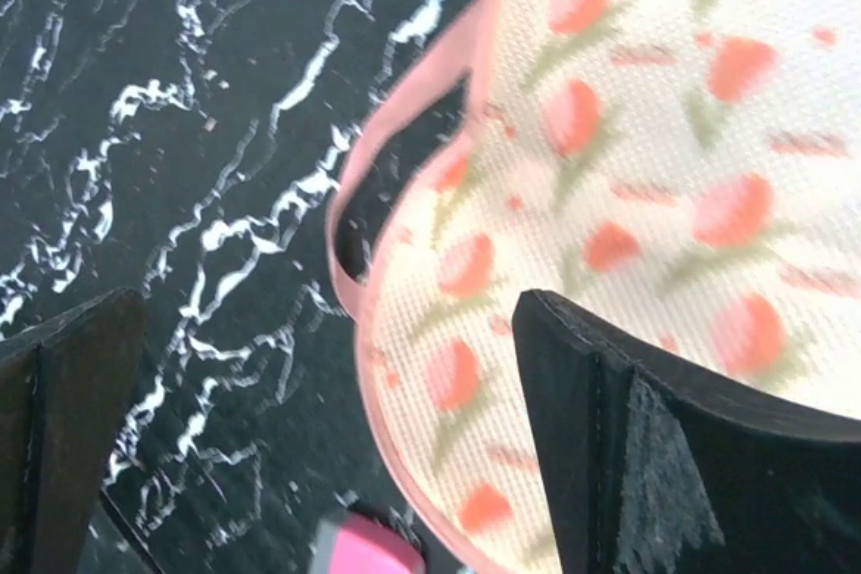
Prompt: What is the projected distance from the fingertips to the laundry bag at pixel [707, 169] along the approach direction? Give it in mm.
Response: Roughly 79mm ahead of the tips.

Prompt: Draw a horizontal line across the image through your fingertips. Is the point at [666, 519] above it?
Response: No.

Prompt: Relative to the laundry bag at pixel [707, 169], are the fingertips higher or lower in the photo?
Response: In the photo, the fingertips appear lower than the laundry bag at pixel [707, 169].

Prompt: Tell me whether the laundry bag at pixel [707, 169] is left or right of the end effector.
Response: Looks like right.

